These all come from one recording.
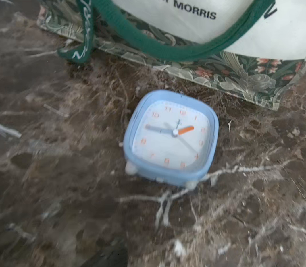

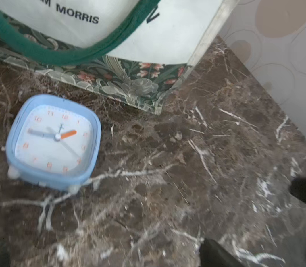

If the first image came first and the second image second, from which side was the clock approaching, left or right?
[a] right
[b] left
[a] right
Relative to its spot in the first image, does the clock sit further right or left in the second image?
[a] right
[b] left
[b] left
